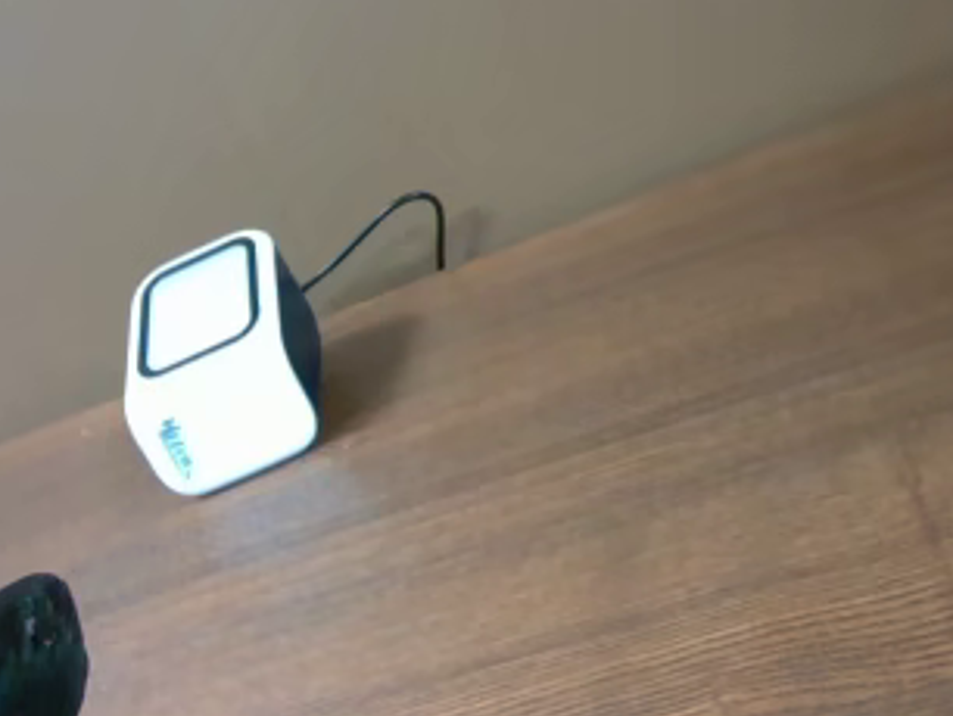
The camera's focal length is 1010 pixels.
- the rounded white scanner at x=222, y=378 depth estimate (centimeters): 50
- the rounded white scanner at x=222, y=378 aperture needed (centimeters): 10
